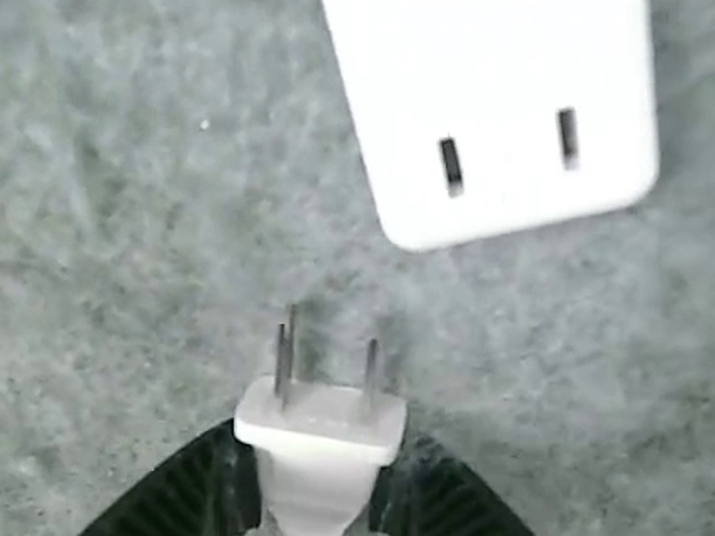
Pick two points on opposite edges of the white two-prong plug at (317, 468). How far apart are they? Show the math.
Real size ≈ 2.3 cm
Opposite edges: (233, 428), (371, 494)
Apparent size = √((371 - 233)² + (494 - 428)²) = 153 px
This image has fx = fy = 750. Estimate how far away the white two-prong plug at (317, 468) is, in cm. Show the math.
Depth = focal length × real size / apparent size = 750 × 2.3 / 153 = 11.3 cm
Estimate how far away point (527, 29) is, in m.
0.072
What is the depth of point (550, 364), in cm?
11.1
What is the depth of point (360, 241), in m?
0.104
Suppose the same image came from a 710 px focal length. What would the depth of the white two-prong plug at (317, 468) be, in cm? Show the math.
Depth = focal length × real size / apparent size = 710 × 2.3 / 153 = 10.7 cm
